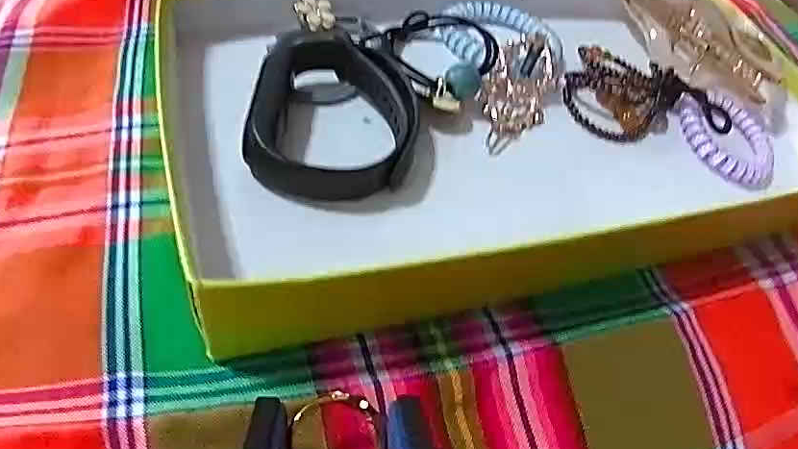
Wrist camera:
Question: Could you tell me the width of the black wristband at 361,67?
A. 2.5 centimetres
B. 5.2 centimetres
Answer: B. 5.2 centimetres

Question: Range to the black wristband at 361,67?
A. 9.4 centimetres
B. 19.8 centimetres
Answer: B. 19.8 centimetres

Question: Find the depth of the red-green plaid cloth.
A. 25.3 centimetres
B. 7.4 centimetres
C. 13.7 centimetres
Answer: C. 13.7 centimetres

